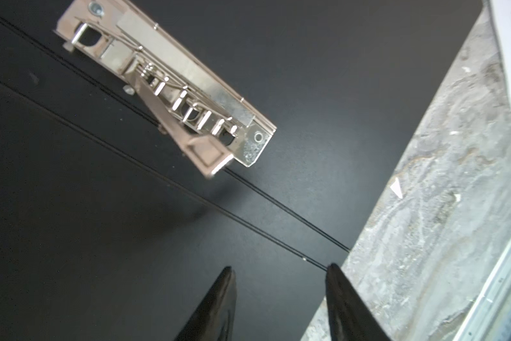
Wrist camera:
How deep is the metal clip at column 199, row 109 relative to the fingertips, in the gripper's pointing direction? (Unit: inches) Around 2 inches forward.
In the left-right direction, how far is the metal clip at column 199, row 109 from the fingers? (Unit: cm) Looks like 4 centimeters left.
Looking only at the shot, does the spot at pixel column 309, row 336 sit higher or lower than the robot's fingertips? The spot at pixel column 309, row 336 is lower in the shot.
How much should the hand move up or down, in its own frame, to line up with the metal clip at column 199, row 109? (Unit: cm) Move the gripper 6 centimeters up.
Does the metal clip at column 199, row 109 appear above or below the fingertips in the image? In the image, the metal clip at column 199, row 109 is above the fingertips.
